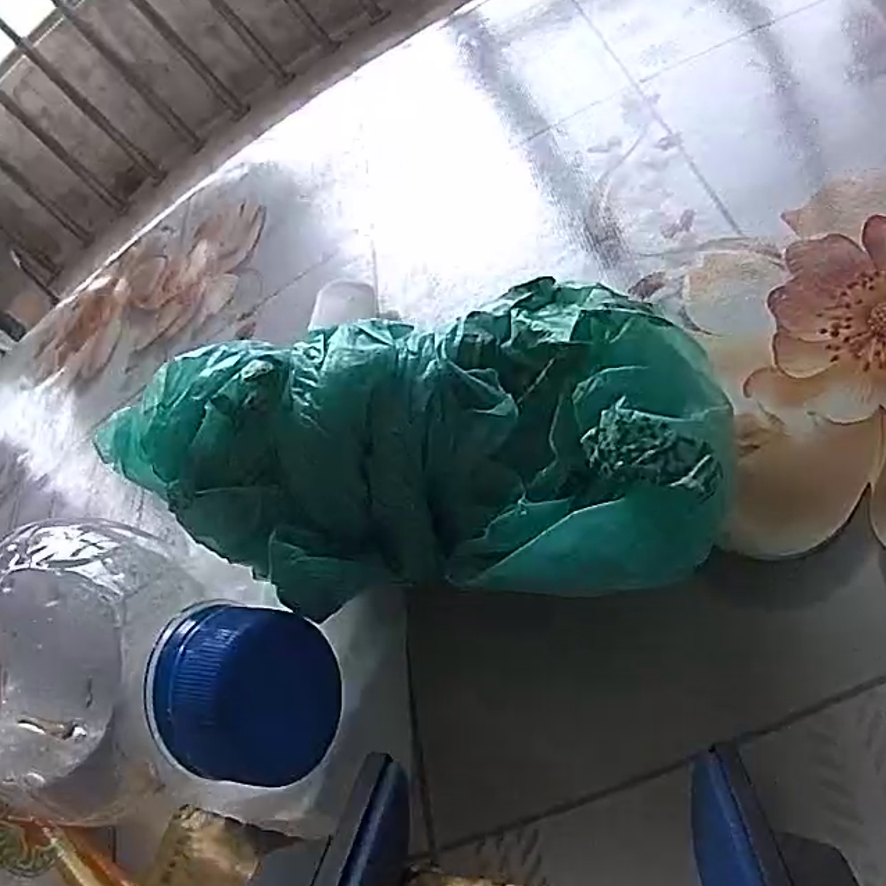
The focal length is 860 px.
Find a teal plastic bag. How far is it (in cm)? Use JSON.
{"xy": [540, 445], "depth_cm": 13.2}
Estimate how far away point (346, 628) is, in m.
0.162
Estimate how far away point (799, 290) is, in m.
0.163
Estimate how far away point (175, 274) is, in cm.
31.7
